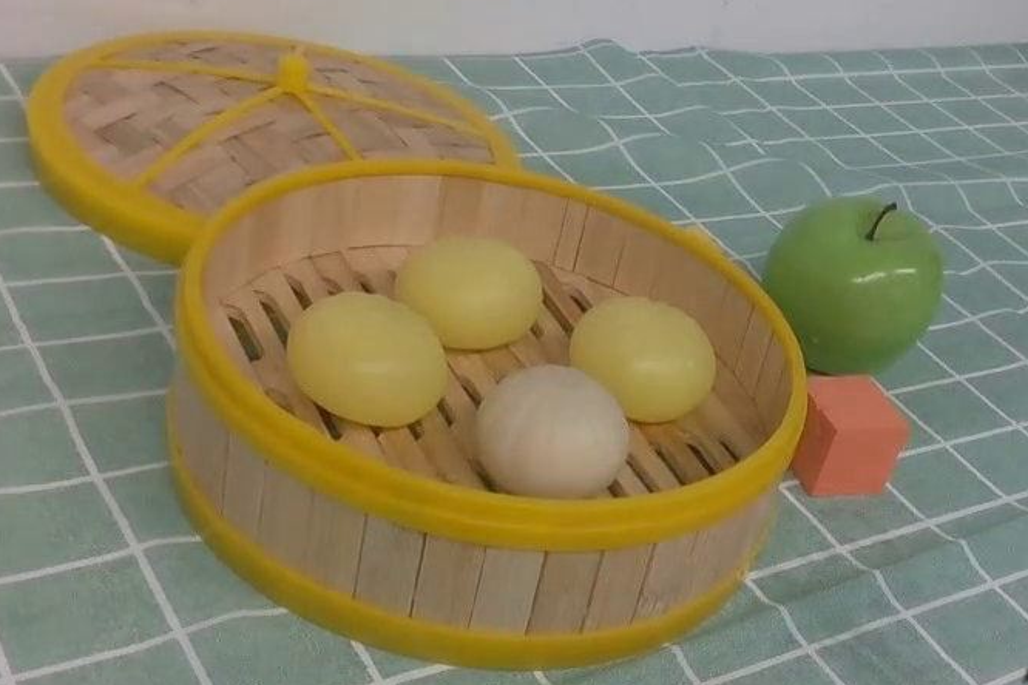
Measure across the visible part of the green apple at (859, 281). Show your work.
Real size ~ 7.8 cm
Edge pixels: (817, 203), (900, 355)
Apparent size = sqrt((900 - 817)**2 + (355 - 203)**2) = 173 px
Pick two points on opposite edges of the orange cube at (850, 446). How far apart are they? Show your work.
Real size ~ 4.9 cm
Edge pixels: (841, 496), (863, 376)
Apparent size = sqrt((863 - 841)**2 + (496 - 376)**2) = 122 px
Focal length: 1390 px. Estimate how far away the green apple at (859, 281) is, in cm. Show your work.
Distance = focal length * real size / apparent size = 1390 * 7.8 / 173 = 62.7 cm
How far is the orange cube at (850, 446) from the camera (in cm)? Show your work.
Distance = focal length * real size / apparent size = 1390 * 4.9 / 122 = 55.8 cm
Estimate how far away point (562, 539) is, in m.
0.410
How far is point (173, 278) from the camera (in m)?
0.564
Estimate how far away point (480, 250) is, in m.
0.519
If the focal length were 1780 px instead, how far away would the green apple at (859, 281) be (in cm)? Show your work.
Distance = focal length * real size / apparent size = 1780 * 7.8 / 173 = 80.3 cm
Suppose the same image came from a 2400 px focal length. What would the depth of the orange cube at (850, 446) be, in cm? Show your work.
Distance = focal length * real size / apparent size = 2400 * 4.9 / 122 = 96.4 cm
